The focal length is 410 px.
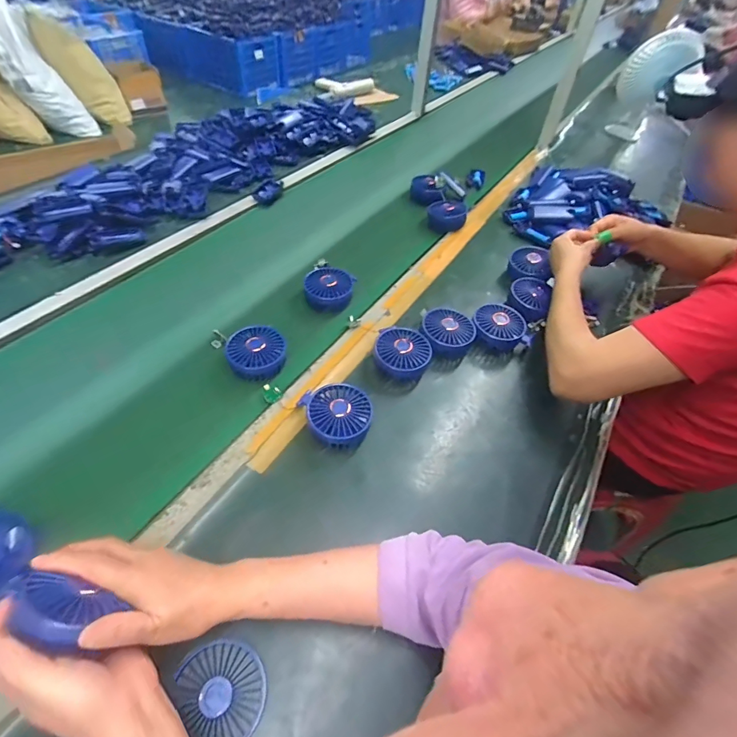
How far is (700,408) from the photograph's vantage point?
601 millimetres

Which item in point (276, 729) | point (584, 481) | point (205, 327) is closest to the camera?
point (276, 729)

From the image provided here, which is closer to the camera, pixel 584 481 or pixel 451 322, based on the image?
pixel 584 481

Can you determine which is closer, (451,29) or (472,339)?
(472,339)

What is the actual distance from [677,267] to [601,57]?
1.888 metres

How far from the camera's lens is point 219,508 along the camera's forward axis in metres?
0.478

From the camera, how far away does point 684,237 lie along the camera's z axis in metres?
0.759

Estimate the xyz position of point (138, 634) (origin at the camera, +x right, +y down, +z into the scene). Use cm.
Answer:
(-18.0, 20.8, 31.8)

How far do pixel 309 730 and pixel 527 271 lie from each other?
740mm

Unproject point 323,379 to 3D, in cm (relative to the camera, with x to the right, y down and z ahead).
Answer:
(-6.8, 1.6, 61.6)

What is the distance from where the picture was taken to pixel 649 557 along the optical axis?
1.055 m

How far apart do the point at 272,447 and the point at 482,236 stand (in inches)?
26.20

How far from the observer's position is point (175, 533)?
45.1cm

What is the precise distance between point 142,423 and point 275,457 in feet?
0.653

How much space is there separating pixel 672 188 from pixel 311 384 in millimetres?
1297

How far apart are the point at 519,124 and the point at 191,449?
1.203 meters

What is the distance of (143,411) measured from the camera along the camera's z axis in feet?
1.884

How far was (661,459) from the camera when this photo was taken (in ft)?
2.254

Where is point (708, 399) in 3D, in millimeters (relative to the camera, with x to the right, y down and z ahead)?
(489, 44, 586)

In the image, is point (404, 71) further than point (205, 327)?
Yes

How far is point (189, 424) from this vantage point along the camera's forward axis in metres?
0.584

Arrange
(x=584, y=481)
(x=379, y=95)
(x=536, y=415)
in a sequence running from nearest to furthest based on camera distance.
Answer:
(x=584, y=481) < (x=536, y=415) < (x=379, y=95)

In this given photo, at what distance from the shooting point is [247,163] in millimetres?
1012
